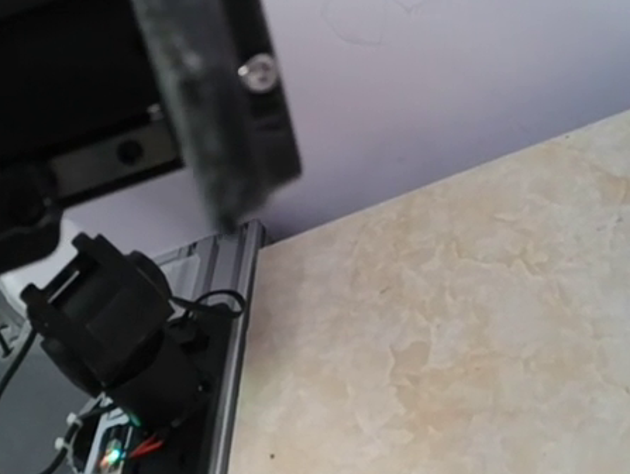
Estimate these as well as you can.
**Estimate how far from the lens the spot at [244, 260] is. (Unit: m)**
Around 0.639 m.

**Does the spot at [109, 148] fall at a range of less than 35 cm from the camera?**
Yep.

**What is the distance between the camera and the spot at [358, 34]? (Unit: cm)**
Around 57.2 cm.

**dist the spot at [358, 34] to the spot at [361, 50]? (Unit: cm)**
Looks like 1.4 cm.

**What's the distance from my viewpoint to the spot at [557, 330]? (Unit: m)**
Somewhere near 0.425 m.

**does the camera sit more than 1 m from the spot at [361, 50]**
Nope.

